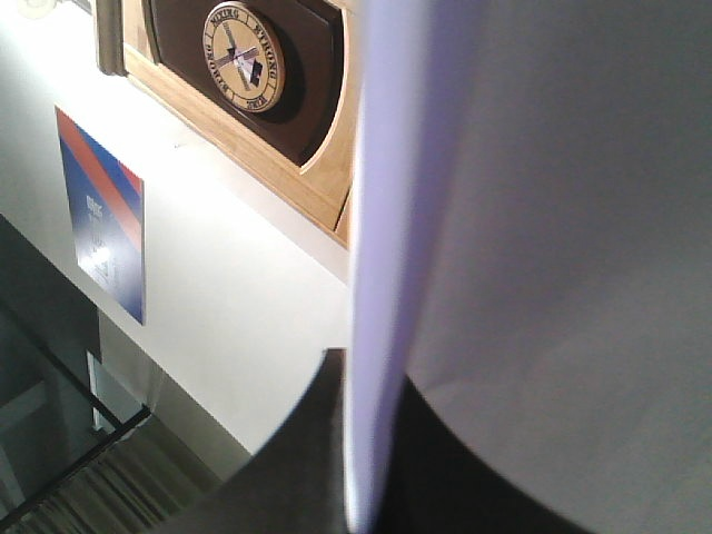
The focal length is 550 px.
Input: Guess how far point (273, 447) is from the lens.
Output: 7.9 centimeters.
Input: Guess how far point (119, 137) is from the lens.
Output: 118.3 centimeters.
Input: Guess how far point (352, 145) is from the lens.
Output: 80.9 centimeters.
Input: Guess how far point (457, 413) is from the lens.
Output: 40.2 centimeters.
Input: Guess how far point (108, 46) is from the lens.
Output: 101.8 centimeters.
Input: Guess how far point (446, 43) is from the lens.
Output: 26.2 centimeters.
